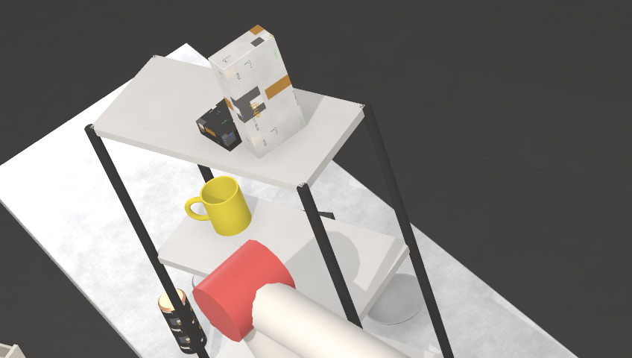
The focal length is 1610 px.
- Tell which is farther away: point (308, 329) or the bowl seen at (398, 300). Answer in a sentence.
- The bowl seen at (398, 300) is further.
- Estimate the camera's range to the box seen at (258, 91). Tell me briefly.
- 7.5 ft, roughly.
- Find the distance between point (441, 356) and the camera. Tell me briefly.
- About 9.2 ft.
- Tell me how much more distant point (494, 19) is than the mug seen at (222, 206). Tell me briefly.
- 7.3 ft.
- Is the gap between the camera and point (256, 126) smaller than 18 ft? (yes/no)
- Yes.
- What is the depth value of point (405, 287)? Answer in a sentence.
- The camera is 9.7 ft from point (405, 287).
